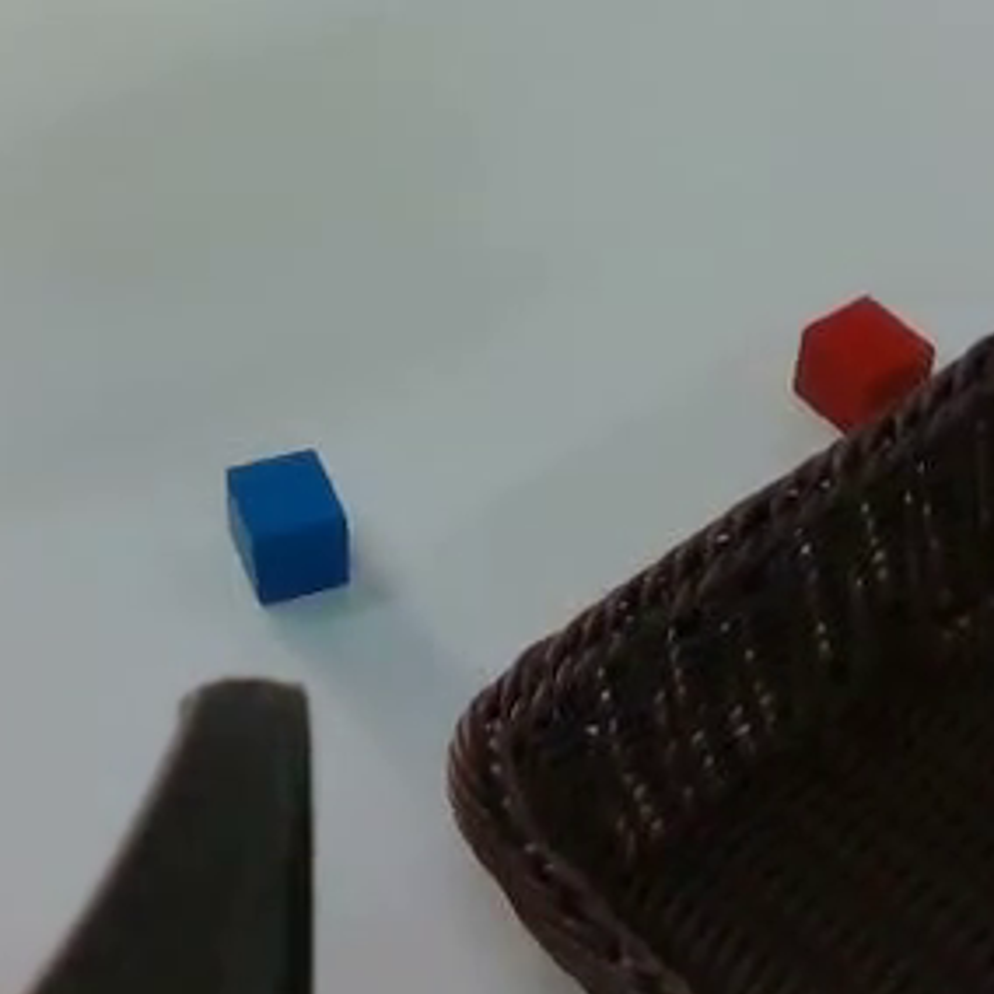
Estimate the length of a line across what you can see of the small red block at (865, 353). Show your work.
Actual span ≈ 3.6 cm
Edges: (813, 406), (897, 322)
Apparent span = √((897 - 813)² + (406 - 322)²) = 119 px
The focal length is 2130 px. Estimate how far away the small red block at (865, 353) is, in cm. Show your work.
Distance = focal length · actual span / apparent span = 2130 · 3.6 / 119 = 64.4 cm
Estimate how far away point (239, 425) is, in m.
0.660
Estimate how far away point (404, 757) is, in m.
0.567
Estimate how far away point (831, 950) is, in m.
0.509
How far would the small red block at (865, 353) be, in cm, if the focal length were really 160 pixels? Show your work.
Distance = focal length · actual span / apparent span = 160 · 3.6 / 119 = 4.8 cm
